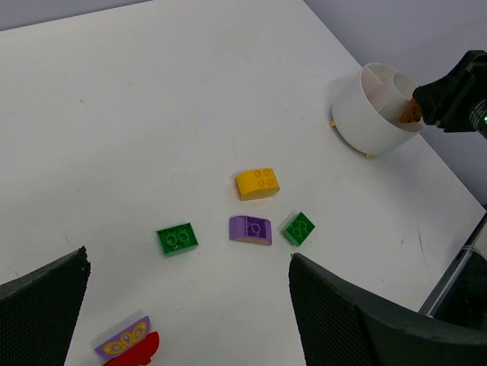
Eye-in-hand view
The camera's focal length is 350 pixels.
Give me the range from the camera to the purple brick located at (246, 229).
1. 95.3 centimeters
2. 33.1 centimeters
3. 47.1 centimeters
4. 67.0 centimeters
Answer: 3. 47.1 centimeters
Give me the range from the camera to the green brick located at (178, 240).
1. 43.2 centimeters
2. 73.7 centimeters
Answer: 1. 43.2 centimeters
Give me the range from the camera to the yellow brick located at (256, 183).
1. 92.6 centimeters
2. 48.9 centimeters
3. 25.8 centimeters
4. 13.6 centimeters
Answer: 2. 48.9 centimeters
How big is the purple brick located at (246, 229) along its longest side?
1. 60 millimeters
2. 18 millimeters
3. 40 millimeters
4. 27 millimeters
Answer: 1. 60 millimeters
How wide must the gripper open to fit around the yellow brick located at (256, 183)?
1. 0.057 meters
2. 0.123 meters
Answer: 1. 0.057 meters
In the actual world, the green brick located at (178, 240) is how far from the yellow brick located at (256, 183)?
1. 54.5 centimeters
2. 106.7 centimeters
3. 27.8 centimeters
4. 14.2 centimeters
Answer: 4. 14.2 centimeters
